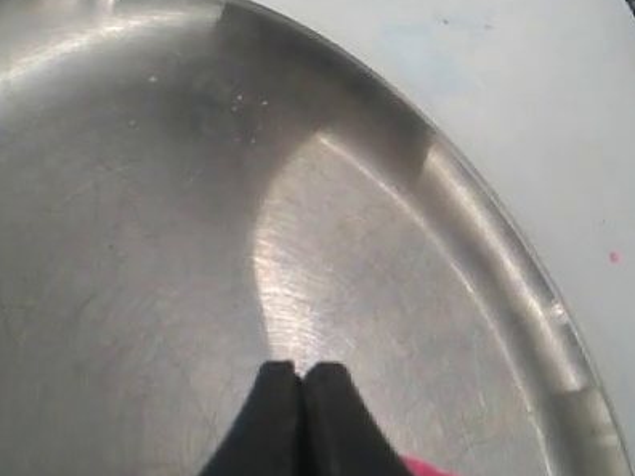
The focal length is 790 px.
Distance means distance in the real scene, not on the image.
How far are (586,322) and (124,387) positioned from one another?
8.29 inches

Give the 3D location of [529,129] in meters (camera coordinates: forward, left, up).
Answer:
(0.372, -0.099, 0.051)

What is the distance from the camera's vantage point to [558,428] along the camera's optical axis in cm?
25.7

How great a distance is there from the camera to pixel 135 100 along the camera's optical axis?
0.663ft

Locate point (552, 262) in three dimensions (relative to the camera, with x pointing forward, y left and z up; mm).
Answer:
(323, -95, -10)

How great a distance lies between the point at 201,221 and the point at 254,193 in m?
0.02

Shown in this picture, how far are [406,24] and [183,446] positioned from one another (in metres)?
0.23

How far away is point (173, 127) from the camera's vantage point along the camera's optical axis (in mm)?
208

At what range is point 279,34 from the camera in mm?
238

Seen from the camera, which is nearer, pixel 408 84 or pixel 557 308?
pixel 557 308

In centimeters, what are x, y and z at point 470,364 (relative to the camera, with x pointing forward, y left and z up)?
(24.9, -4.7, -3.9)

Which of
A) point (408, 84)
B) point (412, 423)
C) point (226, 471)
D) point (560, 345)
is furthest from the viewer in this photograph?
point (408, 84)

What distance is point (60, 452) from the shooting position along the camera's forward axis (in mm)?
150

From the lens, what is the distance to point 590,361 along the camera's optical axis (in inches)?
10.63

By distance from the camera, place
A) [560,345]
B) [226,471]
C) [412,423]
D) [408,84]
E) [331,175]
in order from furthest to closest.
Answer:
[408,84] → [560,345] → [331,175] → [412,423] → [226,471]

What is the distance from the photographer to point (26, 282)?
0.16 m

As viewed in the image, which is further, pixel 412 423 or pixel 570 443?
pixel 570 443

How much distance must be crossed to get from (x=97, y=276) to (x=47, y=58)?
0.176ft

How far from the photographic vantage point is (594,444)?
25.7 cm

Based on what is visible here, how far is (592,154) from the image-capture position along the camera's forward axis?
16.06 inches

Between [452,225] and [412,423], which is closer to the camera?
[412,423]

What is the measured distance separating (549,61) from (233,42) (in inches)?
9.97

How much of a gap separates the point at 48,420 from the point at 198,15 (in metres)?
0.12
